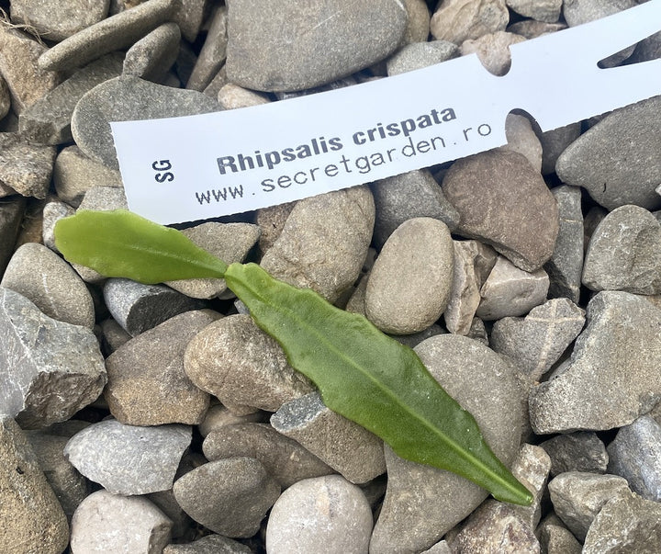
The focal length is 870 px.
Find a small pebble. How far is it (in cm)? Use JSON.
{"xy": [265, 451], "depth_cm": 17.2}
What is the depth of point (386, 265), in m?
0.18
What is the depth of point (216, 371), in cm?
16.9
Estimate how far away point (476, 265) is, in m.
0.19
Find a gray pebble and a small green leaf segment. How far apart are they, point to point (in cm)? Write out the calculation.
Gray pebble: at (128, 108), depth ≈ 19.6 cm
Small green leaf segment: at (308, 346), depth ≈ 17.0 cm
Difference across the image ≈ 6.6 cm
Depth difference = 19.6 - 17.0 = 2.6 cm
Total distance = √(difference across the image² + depth difference²) = √(6.6² + 2.6²) = 7.1 cm
